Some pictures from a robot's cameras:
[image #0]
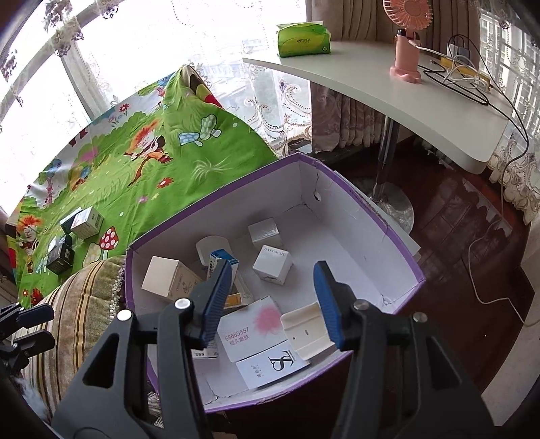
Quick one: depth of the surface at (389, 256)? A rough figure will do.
21cm
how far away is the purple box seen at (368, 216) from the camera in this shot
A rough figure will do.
23cm
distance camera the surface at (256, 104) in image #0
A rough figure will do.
78cm
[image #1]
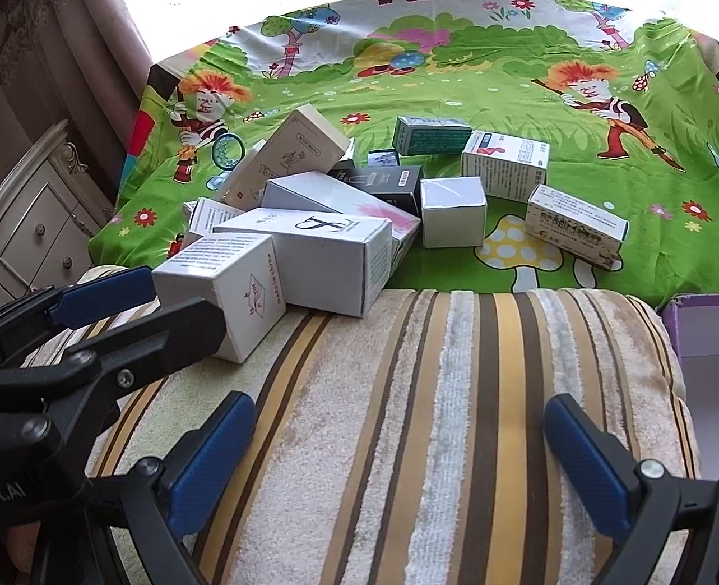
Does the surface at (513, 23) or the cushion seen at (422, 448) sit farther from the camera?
the surface at (513, 23)
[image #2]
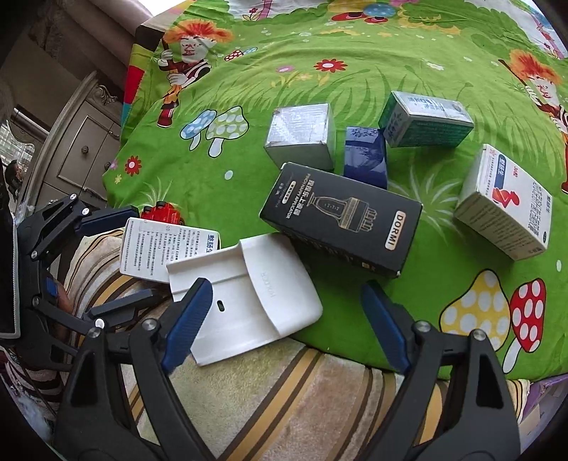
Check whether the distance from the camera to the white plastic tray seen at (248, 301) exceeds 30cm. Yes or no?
no
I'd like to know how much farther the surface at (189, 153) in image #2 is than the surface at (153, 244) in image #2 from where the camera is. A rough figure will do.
11cm
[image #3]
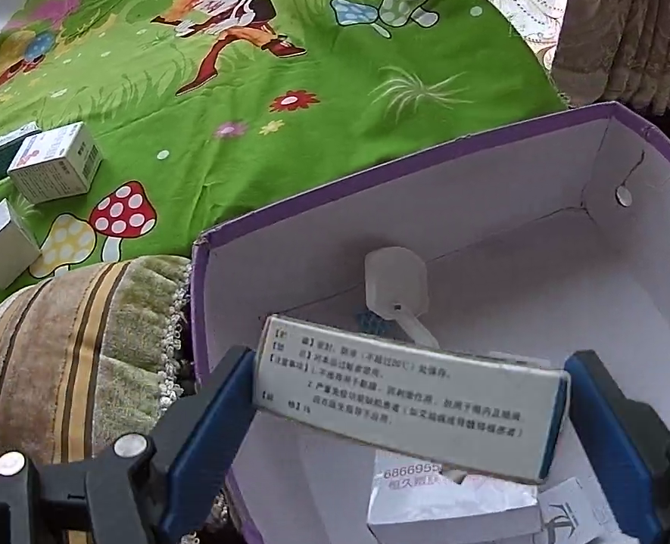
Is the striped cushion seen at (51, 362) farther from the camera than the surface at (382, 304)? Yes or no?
no
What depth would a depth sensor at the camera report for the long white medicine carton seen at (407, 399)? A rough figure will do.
10cm
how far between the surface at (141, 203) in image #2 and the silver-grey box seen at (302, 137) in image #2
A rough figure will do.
21cm
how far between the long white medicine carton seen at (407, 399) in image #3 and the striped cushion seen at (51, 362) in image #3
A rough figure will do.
16cm
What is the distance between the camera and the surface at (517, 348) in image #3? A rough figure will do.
30cm
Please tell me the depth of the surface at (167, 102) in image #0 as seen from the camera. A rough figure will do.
44cm
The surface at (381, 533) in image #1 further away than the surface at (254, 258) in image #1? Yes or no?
no
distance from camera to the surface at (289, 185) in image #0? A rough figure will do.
33cm
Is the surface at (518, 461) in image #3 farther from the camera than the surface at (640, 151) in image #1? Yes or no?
no
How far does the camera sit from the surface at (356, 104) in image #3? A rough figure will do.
32cm
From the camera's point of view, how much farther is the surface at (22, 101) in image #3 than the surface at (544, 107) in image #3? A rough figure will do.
16cm
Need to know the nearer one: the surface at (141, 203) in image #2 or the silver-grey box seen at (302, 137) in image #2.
the silver-grey box seen at (302, 137) in image #2
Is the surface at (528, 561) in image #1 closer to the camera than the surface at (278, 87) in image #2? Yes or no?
yes
